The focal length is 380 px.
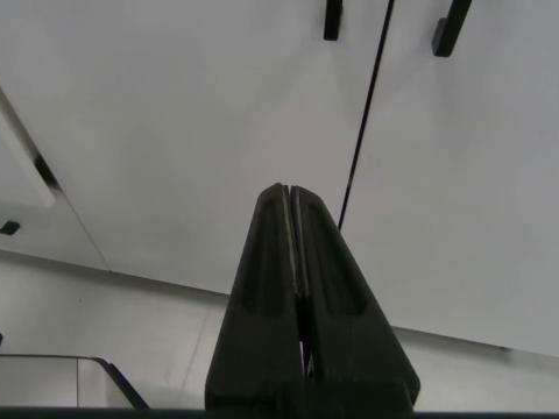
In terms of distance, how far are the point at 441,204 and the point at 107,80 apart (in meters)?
0.400

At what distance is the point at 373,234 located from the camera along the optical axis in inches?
20.88

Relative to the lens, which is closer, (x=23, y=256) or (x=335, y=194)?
(x=335, y=194)

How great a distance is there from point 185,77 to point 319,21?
13.9 cm

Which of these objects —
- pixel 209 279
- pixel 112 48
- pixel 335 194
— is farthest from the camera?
pixel 209 279

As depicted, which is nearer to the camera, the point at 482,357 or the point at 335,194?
the point at 335,194

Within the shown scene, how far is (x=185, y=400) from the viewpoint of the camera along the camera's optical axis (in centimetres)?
66.9

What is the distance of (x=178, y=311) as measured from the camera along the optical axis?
77.3 cm

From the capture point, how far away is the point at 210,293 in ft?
2.632

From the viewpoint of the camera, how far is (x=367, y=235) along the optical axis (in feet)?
1.752

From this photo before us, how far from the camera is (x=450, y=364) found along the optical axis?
2.436 ft

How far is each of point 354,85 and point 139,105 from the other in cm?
22.6

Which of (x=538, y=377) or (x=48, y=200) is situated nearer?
(x=48, y=200)

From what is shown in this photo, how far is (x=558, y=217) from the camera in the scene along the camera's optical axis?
44.8 centimetres

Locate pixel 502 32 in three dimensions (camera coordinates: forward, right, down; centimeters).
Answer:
(30.8, 17.5, -14.0)

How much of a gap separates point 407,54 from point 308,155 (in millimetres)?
145

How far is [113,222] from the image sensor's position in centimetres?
58.9

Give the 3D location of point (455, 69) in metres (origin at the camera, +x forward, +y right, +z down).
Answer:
(0.337, 0.151, -0.121)

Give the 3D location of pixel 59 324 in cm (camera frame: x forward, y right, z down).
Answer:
(74.6, -44.1, 23.1)

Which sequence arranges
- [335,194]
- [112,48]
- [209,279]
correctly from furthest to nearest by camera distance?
1. [209,279]
2. [335,194]
3. [112,48]

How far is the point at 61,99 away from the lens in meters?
0.414

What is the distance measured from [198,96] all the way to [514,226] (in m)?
0.398

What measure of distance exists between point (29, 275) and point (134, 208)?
1.462 feet
